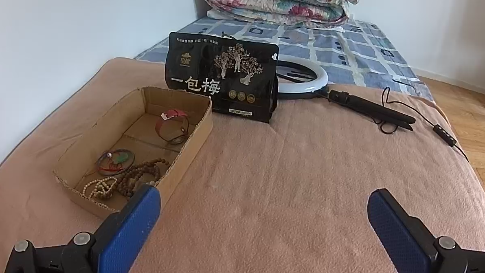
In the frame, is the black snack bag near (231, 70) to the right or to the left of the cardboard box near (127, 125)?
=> right
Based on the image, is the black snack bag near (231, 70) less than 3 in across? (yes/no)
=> No.
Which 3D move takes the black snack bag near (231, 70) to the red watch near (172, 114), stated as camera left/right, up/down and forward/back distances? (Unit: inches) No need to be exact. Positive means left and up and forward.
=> [+3, -3, -3]
